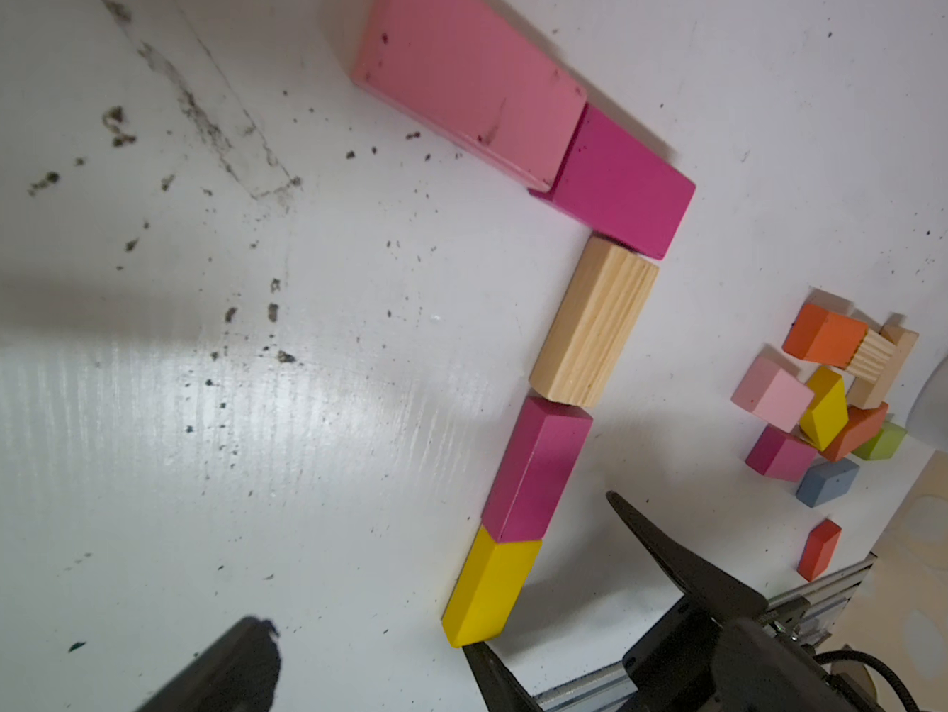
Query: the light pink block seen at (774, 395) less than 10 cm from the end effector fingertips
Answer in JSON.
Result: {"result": false}
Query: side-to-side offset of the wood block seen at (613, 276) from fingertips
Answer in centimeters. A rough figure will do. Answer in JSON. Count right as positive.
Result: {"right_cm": 4}
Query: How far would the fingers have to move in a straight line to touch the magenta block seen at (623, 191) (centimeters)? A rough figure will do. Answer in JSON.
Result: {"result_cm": 13}
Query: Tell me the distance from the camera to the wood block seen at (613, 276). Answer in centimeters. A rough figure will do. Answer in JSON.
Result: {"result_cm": 17}
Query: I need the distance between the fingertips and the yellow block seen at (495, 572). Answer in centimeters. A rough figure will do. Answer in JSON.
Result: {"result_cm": 12}
